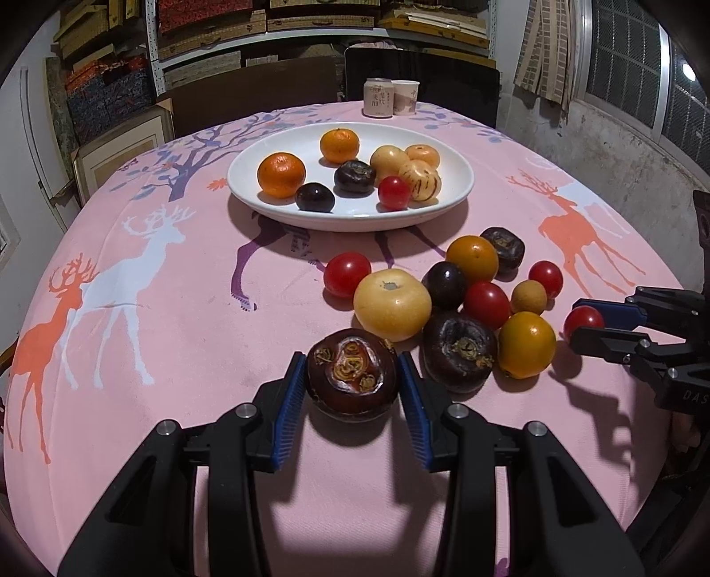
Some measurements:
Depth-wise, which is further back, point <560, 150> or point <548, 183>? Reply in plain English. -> It would be point <560, 150>.
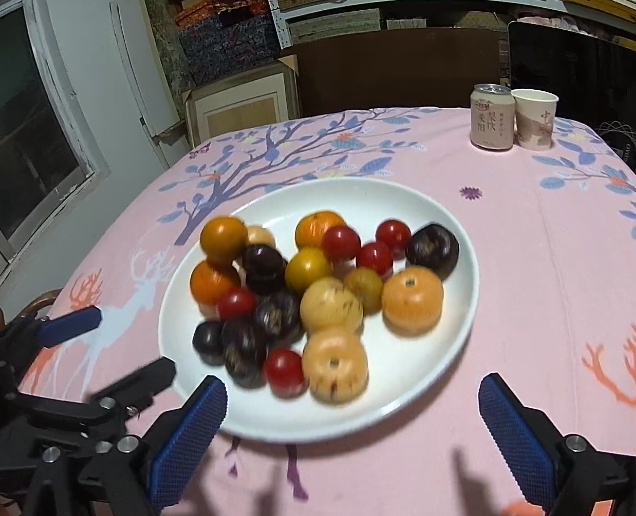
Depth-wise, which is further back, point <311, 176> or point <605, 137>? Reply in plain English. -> It would be point <605, 137>.
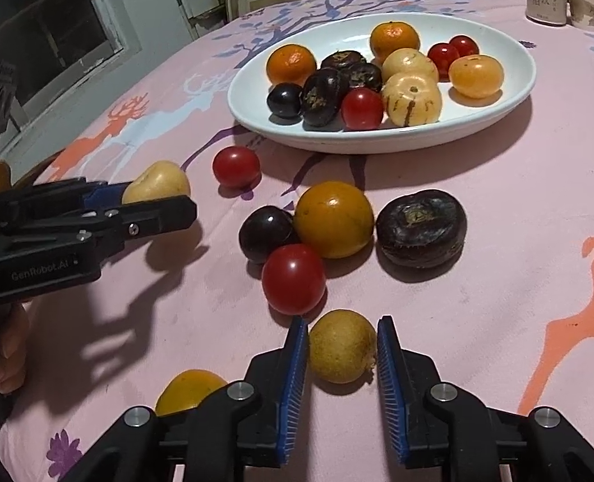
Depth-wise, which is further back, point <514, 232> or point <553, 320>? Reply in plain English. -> It would be point <514, 232>.
